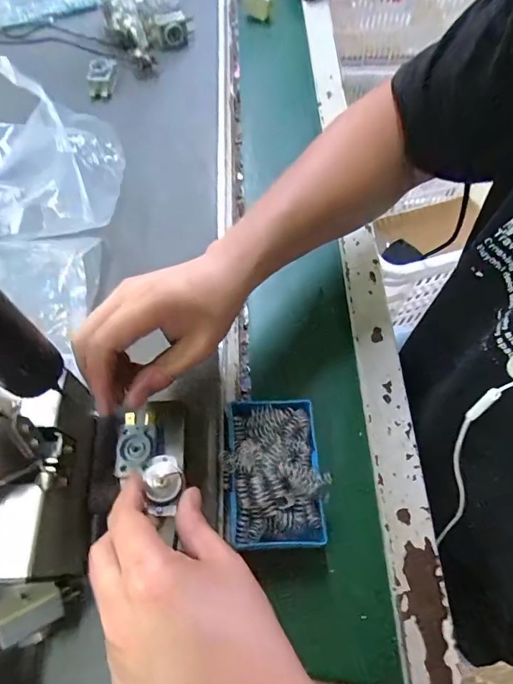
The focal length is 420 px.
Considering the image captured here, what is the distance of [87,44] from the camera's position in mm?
544

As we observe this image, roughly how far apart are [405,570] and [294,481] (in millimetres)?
111

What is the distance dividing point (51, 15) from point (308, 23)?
1.229 feet

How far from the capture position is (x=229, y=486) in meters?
0.31

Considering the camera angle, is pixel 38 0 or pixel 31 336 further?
pixel 38 0

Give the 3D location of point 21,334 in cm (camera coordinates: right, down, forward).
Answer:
(-11.7, -0.2, 20.2)

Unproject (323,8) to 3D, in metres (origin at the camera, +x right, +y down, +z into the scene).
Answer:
(0.100, -0.507, 0.699)

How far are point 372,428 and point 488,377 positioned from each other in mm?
100

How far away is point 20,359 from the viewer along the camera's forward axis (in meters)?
0.20

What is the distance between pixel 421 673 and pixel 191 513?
0.665ft

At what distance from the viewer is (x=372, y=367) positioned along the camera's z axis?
1.272 feet

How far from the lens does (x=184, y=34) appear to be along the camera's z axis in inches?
22.79

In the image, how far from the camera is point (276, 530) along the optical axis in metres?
0.30

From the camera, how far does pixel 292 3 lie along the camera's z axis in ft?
2.58

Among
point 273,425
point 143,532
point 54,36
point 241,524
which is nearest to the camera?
point 143,532

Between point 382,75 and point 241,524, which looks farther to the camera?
point 382,75

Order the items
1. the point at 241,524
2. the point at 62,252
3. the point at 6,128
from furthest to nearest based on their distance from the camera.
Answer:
the point at 6,128 > the point at 62,252 > the point at 241,524

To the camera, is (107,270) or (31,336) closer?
(31,336)

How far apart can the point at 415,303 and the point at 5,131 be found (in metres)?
0.62

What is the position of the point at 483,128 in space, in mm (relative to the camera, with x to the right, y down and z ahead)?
(162, -150, 322)

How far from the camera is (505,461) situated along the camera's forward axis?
0.30 metres

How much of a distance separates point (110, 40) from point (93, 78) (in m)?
0.09

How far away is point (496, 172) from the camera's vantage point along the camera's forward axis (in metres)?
0.35
